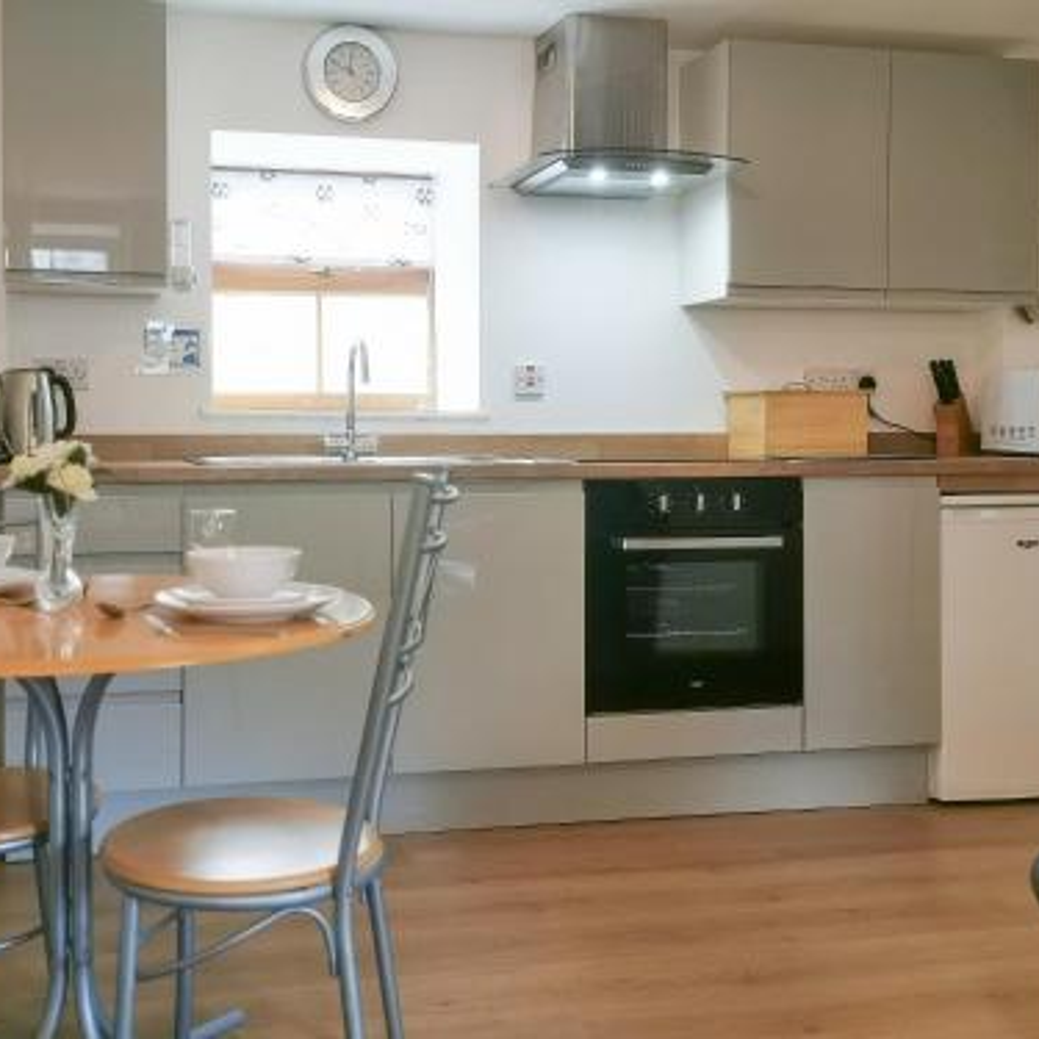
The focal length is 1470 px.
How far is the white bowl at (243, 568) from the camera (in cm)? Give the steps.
Endpoints: (185, 569), (297, 569)
Actual span ≈ 15.4 cm
Apparent span = 297 − 185 = 112 px
Depth = focal length × actual span / apparent span = 1470 × 15.4 / 112 = 202.1 cm
